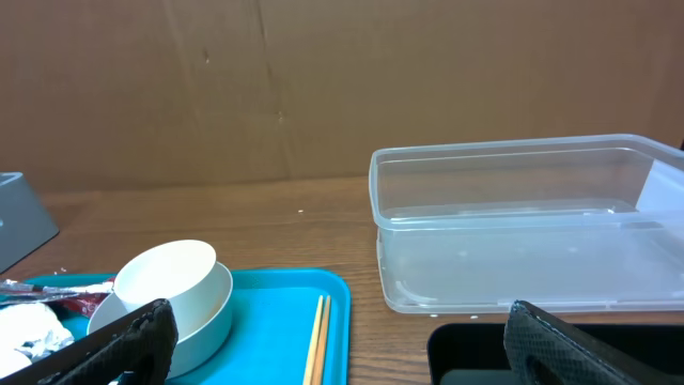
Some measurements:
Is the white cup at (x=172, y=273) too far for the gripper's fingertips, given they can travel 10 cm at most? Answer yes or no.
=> yes
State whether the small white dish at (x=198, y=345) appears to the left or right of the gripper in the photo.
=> left
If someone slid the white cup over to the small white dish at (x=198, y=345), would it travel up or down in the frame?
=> down
